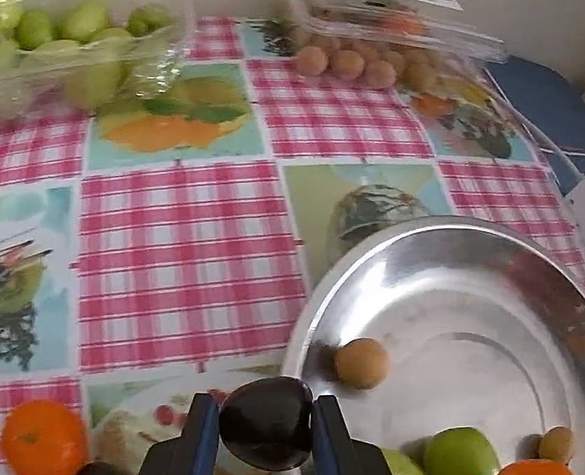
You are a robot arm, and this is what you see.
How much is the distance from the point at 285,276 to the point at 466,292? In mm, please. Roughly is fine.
114
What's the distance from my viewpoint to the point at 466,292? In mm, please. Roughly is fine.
252
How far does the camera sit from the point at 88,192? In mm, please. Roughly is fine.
241
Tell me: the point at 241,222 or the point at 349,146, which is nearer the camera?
point at 241,222
